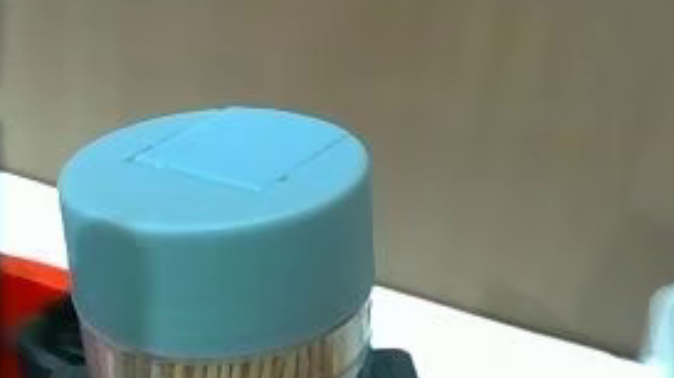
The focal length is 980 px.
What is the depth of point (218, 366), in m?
0.127
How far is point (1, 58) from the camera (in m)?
0.625
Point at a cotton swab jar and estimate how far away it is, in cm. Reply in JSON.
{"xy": [218, 223], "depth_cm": 12.2}
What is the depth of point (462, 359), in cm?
52.4
